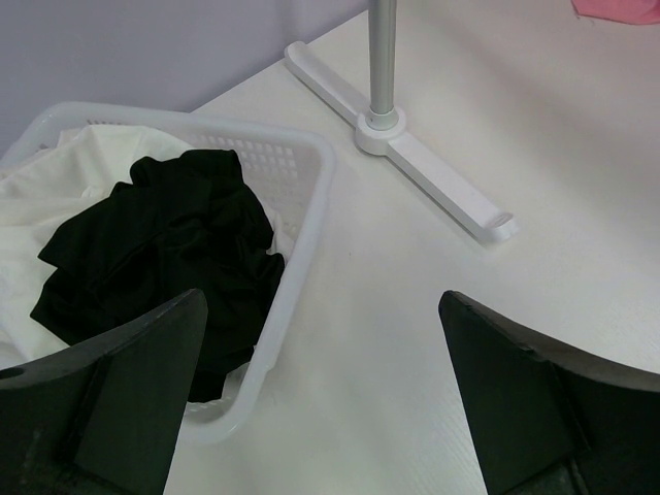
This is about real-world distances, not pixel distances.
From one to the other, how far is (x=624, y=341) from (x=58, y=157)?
1.725 feet

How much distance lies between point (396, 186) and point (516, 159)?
0.13 metres

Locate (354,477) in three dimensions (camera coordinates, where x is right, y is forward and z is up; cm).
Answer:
(1.9, 32.7, -18.6)

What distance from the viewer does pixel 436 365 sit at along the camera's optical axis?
0.35 meters

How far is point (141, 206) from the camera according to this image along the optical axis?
31.1 centimetres

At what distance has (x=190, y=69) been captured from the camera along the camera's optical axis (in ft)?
1.65

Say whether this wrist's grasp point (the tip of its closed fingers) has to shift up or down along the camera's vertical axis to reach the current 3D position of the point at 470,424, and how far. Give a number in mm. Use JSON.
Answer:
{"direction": "down", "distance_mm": 34}

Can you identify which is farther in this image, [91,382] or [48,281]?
[48,281]

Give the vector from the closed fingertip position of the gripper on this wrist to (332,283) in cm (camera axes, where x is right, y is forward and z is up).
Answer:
(0.3, 25.4, -1.3)

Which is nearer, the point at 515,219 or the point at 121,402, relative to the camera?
the point at 121,402

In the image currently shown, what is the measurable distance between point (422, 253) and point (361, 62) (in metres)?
0.28

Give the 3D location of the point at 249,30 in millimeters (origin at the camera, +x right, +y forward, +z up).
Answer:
(-104, 504, 279)

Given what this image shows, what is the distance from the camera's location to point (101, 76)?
0.45 meters

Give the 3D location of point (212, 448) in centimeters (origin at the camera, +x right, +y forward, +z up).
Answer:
(-10.6, 35.6, -17.6)

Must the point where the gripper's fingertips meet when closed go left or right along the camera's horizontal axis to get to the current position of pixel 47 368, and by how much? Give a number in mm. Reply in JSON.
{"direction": "left", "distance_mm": 53}

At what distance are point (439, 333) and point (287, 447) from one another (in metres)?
0.17

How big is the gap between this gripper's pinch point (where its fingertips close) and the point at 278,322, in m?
0.15

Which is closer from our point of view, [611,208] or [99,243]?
[99,243]

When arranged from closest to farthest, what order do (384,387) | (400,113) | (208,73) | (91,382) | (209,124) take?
(91,382), (384,387), (209,124), (400,113), (208,73)

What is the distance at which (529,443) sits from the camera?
87 millimetres

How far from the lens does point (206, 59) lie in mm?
504

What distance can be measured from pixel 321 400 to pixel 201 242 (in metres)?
0.17

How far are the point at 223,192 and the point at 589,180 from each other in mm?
360

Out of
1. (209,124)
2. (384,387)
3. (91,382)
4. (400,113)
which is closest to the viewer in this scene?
(91,382)

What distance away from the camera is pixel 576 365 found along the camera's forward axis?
0.08 m

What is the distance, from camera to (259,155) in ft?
1.27

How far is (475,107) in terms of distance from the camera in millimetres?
463
